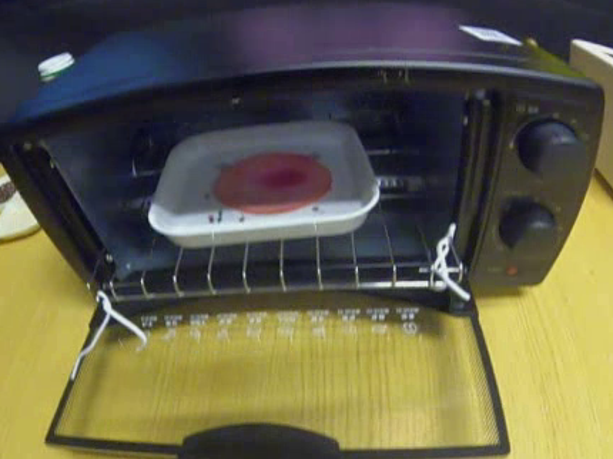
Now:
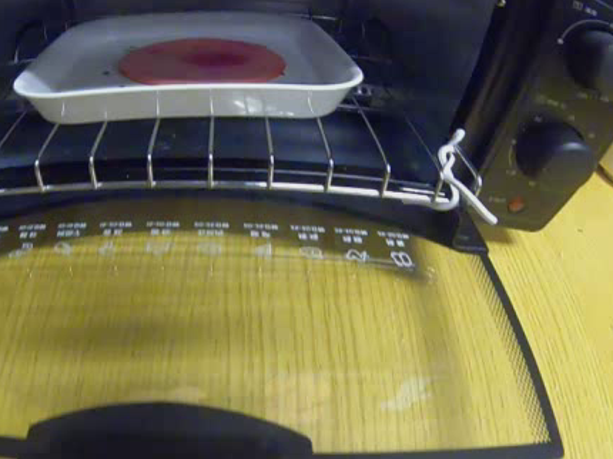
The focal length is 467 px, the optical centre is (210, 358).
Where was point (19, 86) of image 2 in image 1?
[151, 218]
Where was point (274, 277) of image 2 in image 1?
[335, 341]
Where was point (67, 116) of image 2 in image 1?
[188, 244]
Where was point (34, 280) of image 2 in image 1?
[177, 349]
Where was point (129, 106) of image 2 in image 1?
[228, 237]
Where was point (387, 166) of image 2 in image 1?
[393, 265]
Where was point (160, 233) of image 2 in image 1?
[257, 316]
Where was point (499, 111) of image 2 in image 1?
[479, 203]
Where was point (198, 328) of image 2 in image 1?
[284, 379]
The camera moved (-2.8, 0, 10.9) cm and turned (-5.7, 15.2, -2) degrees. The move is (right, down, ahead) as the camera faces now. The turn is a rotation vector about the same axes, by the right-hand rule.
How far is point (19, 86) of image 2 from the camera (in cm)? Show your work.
In image 1: (151, 218)
Lens distortion: too large to triangulate
Depth by eye ≈ 15.2 cm
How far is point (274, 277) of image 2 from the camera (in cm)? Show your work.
In image 1: (335, 341)
Lens distortion: too large to triangulate
Depth by eye ≈ 21.8 cm
